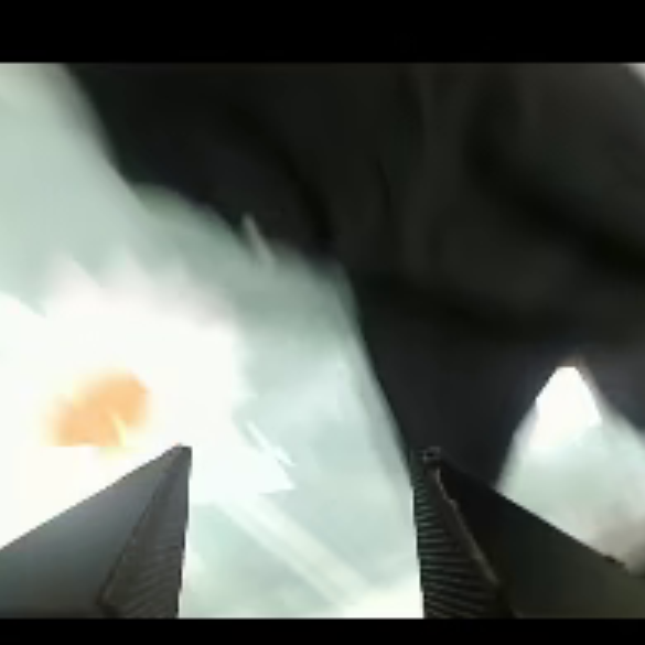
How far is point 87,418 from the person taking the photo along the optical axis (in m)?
0.26

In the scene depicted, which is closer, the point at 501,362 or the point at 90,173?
the point at 90,173

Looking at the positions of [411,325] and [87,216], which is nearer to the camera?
[87,216]

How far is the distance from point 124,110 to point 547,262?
0.832 feet

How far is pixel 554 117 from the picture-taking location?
1.246 feet

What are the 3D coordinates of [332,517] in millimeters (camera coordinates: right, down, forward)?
(5, 92, 371)

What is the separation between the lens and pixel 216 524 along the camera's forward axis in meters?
0.32

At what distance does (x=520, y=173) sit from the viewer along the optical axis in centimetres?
37.9

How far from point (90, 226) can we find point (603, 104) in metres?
0.28

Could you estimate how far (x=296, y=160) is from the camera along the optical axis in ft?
0.95

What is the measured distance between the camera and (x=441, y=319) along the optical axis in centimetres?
37.4

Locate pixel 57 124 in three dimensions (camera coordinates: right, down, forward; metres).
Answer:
(-0.076, -0.057, 0.229)

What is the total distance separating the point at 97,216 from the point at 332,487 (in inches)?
6.97

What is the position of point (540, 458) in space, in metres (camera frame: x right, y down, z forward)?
(0.134, 0.084, 0.489)

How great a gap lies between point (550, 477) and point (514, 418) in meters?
0.08

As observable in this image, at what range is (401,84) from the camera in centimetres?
31.1

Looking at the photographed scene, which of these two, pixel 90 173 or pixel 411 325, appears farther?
pixel 411 325

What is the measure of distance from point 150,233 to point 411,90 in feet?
0.41

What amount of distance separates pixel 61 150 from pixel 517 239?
238 millimetres

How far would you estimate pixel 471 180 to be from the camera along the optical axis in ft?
1.17

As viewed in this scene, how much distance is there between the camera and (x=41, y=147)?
227mm
